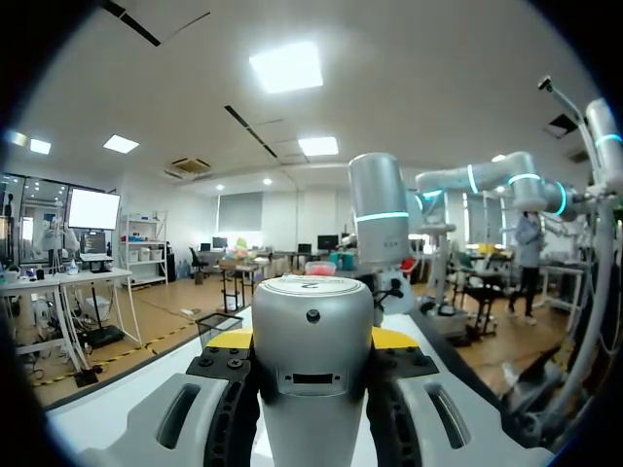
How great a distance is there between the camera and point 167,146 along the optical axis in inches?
98.46

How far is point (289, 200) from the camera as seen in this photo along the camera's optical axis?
5055 mm

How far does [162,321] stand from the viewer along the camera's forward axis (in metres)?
1.92

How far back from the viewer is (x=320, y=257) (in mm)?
4587

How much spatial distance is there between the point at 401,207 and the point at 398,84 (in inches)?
84.46

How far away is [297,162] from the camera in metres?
3.98

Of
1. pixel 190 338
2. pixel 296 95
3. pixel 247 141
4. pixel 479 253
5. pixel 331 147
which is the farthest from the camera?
pixel 479 253

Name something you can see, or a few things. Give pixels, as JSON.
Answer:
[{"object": "probe", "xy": [313, 370]}]

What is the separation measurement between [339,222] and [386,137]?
7.927 ft

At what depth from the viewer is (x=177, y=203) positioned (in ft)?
14.48

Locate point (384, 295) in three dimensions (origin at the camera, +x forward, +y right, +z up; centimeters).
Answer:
(31.8, 11.1, -9.0)

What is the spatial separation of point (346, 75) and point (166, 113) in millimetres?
2161

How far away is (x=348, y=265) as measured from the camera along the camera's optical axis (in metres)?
1.99

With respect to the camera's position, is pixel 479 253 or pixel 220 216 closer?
pixel 479 253

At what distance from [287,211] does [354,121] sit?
119.20 inches

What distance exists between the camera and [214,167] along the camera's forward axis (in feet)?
12.58

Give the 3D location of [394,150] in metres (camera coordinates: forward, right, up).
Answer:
(3.215, 1.384, 1.597)

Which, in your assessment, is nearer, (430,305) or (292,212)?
(430,305)
